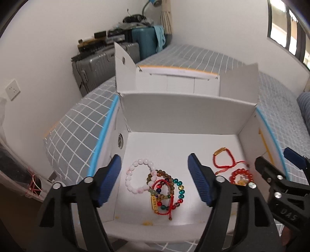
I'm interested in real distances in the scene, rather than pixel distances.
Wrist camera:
The estimated distance from the spot at pixel <141, 85> to the spot at pixel <63, 181> is 43 cm.
Seen from the camera, the gold tube near <220, 151> lies at a depth of 27 cm.
The z-distance from the camera to the open white cardboard box near <174, 116> is 26 cm.
The z-distance from the camera to the spot at pixel <151, 74> is 42 cm.
The depth of the spot at pixel <141, 85> is 43 cm.
